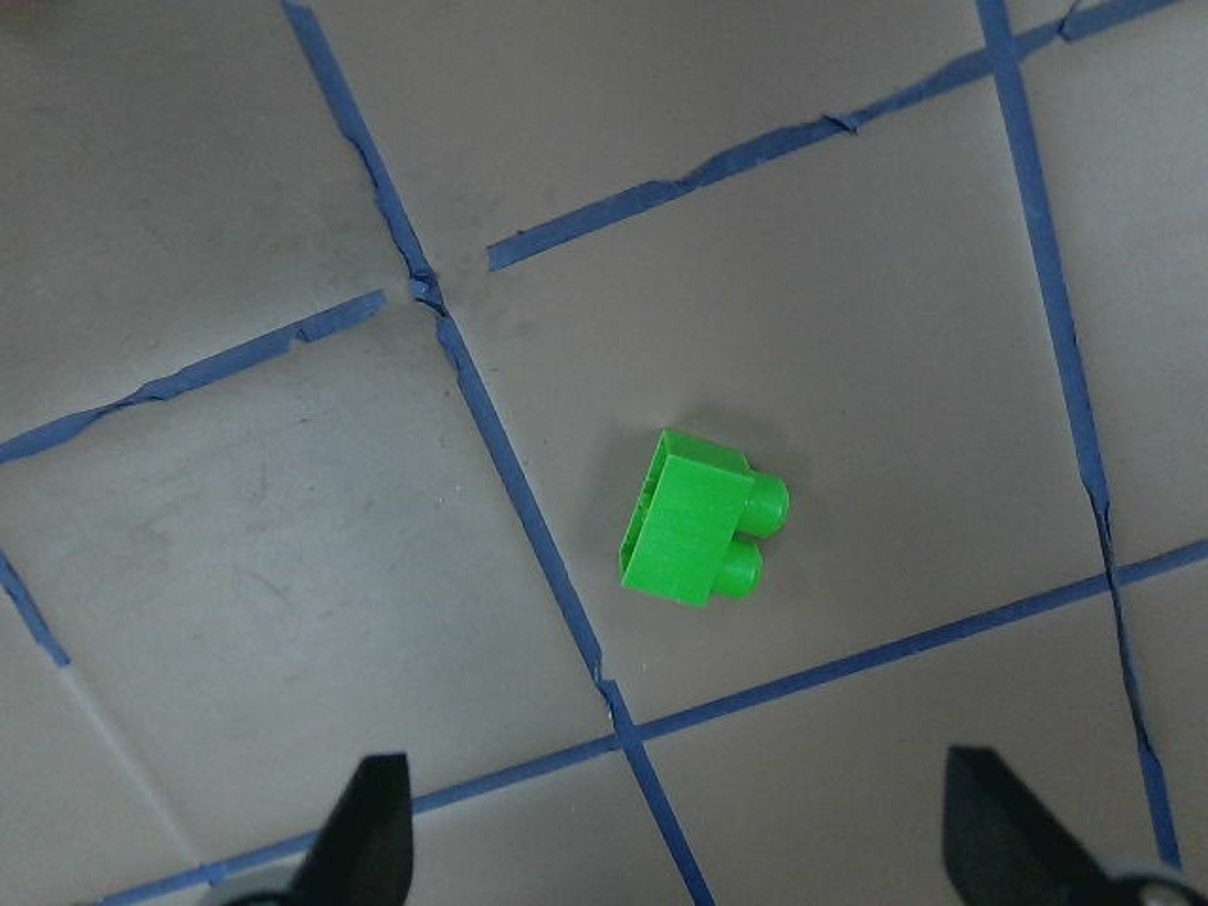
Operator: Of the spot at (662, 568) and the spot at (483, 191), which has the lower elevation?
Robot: spot at (483, 191)
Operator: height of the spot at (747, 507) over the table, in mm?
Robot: 27
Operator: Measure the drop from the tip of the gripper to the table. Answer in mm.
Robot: 228
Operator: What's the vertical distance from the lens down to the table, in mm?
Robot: 359
